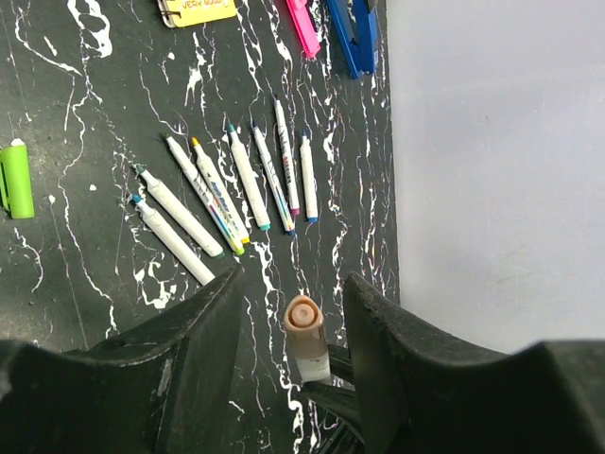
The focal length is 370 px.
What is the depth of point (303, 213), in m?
0.462
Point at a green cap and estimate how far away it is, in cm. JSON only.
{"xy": [14, 180], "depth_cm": 20.6}
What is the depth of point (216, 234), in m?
0.345
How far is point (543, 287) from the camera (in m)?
0.651
